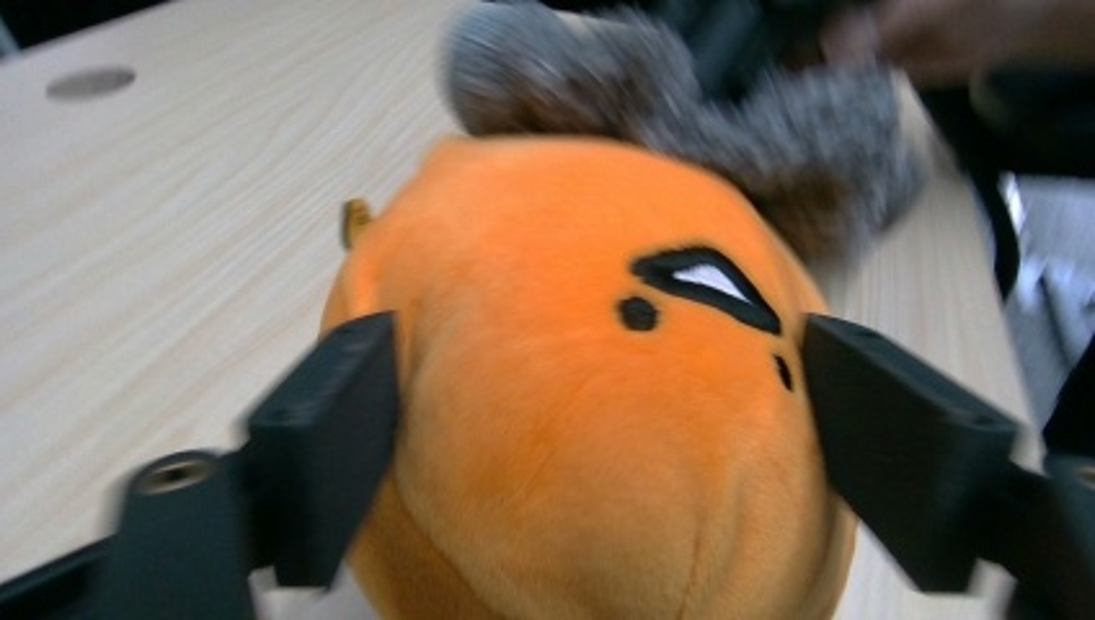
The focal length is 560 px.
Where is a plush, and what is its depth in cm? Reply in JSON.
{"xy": [605, 489], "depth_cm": 7.2}
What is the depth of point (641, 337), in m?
0.08
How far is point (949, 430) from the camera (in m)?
0.06
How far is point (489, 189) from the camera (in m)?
0.10
